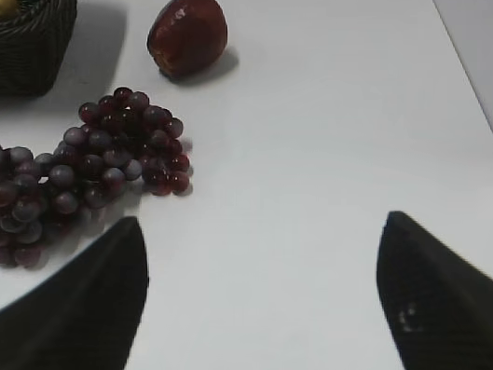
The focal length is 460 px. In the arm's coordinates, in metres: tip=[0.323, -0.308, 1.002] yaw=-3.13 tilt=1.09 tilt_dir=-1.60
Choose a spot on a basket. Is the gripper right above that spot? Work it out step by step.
Basket: at (17, 52)
Where the gripper would land: below the image
Error right in the image ≈ -0.197 m
Error up in the image ≈ 0.265 m
Image right, in the arm's axes = (cos(yaw), sin(yaw)) = (cos(-3.13), sin(-3.13)) = (-1.000, -0.012)
Image up, in the arm's axes = (-sin(yaw), cos(yaw)) = (0.012, -1.000)
Move = error right × image right + error up × image up = -0.197 × (-1.000, -0.012) + 0.265 × (0.012, -1.000) = (0.200, -0.263) m
Goal = tip + move = (0.323, -0.308) + (0.200, -0.263) = (0.523, -0.571) m
Distance to move = √(0.200² + (-0.263)²) = 0.330 m
Lined up (within 0.02 m)? 0.330 ≥ 0.02, so no
